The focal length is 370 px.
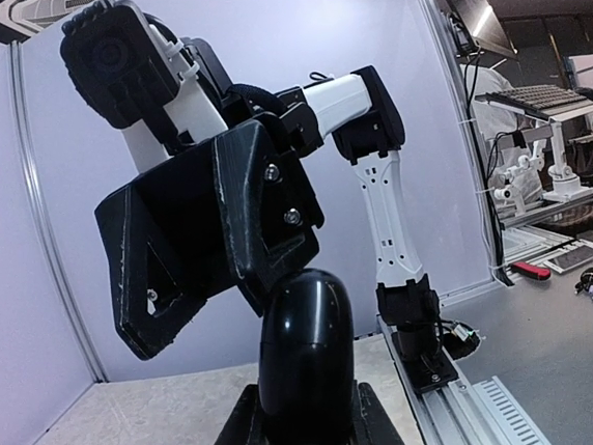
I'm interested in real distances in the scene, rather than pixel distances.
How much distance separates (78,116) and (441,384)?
924 millimetres

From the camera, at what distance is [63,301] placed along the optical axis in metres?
0.796

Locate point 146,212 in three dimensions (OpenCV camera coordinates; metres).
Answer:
(-0.069, -0.005, 0.159)

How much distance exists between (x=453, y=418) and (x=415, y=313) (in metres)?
0.167

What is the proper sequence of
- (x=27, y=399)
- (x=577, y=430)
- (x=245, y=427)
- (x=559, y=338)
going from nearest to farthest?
1. (x=245, y=427)
2. (x=577, y=430)
3. (x=559, y=338)
4. (x=27, y=399)

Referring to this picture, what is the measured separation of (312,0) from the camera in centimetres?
69.3

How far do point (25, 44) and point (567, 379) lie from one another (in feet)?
4.443

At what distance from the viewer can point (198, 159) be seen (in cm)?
15.5

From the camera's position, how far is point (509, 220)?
110.6cm

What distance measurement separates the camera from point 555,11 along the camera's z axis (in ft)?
12.483

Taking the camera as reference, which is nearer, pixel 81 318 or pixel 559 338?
pixel 559 338

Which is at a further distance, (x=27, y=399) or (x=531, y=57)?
(x=531, y=57)

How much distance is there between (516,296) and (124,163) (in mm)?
886

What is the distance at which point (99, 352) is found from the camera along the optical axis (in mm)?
831

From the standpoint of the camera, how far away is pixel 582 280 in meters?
0.548

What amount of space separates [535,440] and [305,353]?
40.8 cm

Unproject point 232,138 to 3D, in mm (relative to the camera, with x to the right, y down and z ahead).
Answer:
(-26, -34, 145)

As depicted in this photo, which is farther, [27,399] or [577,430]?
[27,399]

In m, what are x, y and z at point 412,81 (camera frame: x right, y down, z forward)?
(0.243, -0.297, 0.707)

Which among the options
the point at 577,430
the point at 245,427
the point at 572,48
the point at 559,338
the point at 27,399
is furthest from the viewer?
the point at 572,48

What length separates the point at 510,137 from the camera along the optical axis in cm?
69.3

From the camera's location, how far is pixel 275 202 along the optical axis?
0.155m

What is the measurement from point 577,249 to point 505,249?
22.2cm
